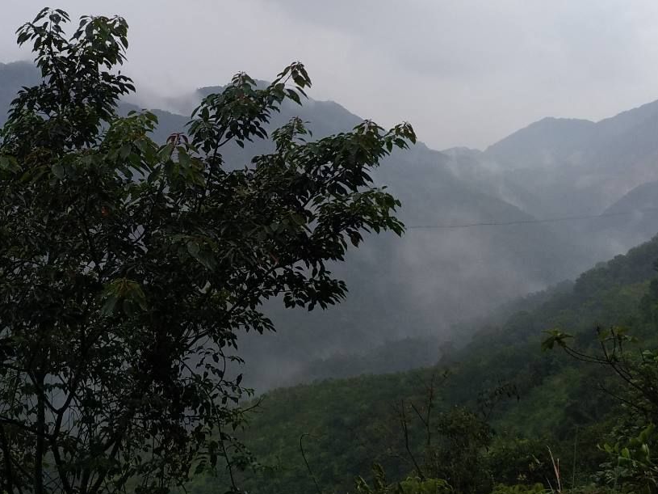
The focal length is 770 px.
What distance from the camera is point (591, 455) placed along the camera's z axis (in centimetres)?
1775

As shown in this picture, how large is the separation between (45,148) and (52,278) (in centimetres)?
94

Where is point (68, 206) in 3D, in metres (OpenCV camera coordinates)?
(-1.85, -0.29, 5.28)

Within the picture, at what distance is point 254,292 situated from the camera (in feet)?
20.0

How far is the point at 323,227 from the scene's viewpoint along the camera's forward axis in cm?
591

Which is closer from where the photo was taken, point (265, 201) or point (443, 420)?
point (265, 201)

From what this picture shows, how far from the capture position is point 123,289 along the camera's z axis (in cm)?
445

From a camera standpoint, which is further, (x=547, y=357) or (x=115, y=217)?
(x=547, y=357)

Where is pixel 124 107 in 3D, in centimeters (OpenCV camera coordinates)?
(-213, -145, 769)

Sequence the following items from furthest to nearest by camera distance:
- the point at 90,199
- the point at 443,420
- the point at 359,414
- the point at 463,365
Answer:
the point at 463,365 > the point at 359,414 > the point at 443,420 > the point at 90,199

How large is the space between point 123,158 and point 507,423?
161ft

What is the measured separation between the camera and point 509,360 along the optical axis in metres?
69.7

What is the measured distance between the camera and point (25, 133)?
5.80 m

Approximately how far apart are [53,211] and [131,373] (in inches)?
52.3

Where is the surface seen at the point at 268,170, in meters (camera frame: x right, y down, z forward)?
(-0.49, -0.61, 5.94)

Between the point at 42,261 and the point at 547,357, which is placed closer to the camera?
the point at 42,261

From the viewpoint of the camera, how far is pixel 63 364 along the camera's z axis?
546 centimetres

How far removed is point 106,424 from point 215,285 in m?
1.29

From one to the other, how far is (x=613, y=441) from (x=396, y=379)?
61.9 metres

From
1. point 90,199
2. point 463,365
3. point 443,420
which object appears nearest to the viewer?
point 90,199

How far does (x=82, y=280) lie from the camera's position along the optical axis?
5.38m

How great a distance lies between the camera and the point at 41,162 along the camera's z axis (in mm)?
5143

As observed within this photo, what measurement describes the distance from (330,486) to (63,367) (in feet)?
116
